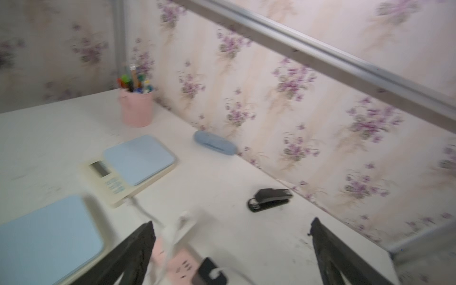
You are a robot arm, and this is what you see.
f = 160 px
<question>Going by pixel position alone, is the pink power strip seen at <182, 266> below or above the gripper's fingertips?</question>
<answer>Below</answer>
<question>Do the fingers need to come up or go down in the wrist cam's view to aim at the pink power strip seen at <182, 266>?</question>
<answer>Down</answer>
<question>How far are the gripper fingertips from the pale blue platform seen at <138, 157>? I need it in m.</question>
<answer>Around 0.395 meters</answer>
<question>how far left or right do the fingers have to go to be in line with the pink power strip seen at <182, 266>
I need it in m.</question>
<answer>Left: 0.085 meters</answer>
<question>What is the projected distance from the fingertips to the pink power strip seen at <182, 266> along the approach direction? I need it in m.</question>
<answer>Around 0.100 meters</answer>
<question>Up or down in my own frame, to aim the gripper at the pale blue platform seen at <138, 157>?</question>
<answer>Down</answer>
